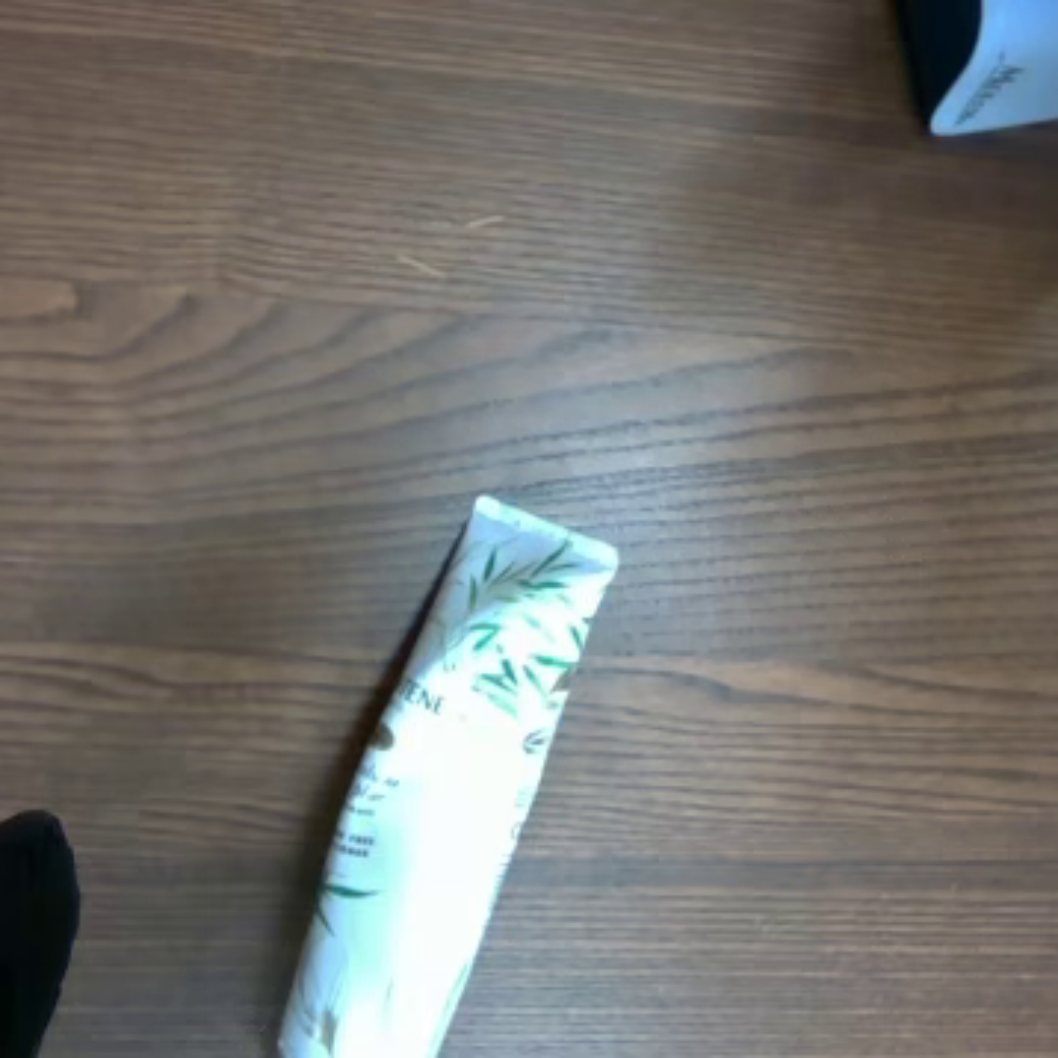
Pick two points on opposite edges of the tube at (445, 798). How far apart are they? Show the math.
Real size ≈ 5.3 cm
Endpoints: (361, 768), (519, 826)
Size in the image = √((519 - 361)² + (826 - 768)²) = 168 px
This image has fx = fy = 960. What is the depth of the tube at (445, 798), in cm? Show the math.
Depth = focal length · real size / size in the image = 960 · 5.3 / 168 = 30.3 cm
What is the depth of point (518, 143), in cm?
35.1
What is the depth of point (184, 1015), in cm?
31.7
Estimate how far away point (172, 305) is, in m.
0.328
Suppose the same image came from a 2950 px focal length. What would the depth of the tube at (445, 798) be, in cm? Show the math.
Depth = focal length · real size / size in the image = 2950 · 5.3 / 168 = 93.1 cm
